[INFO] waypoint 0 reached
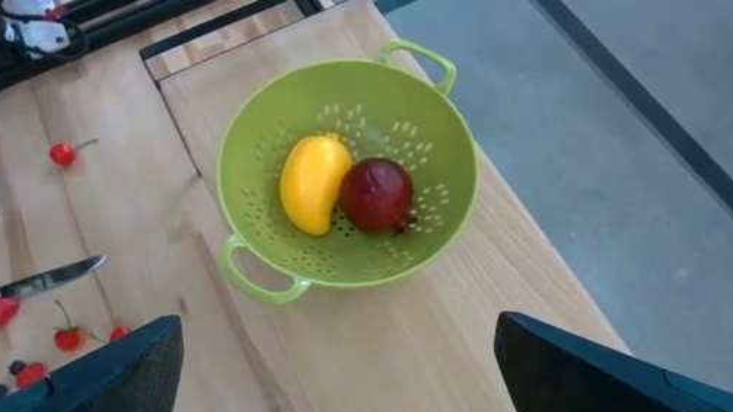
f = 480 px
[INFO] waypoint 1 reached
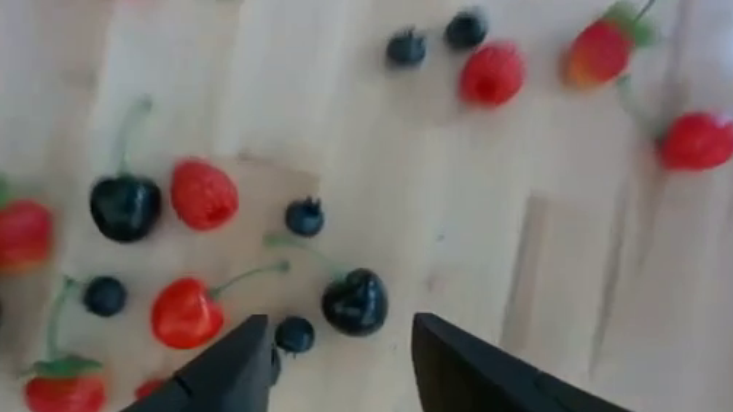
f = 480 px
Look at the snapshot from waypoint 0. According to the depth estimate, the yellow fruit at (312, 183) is 0.302 meters from the camera.
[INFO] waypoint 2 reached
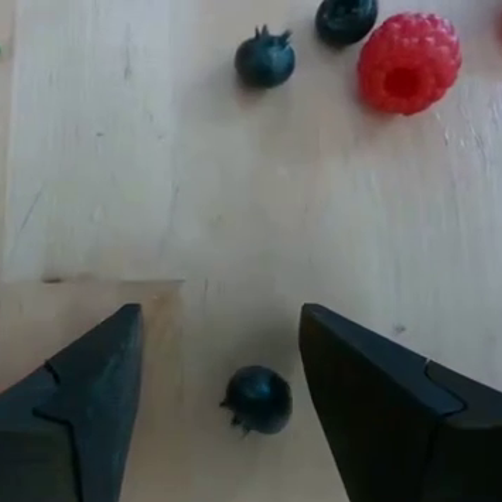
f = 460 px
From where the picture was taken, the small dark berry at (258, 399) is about 0.103 meters away.
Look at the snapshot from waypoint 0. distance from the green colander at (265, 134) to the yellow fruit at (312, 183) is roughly 0.049 meters
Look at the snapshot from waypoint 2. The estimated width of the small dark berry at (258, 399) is 0.015 meters.
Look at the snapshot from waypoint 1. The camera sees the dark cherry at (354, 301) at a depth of 0.179 meters.
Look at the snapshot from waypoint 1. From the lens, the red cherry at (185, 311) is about 0.164 meters away.
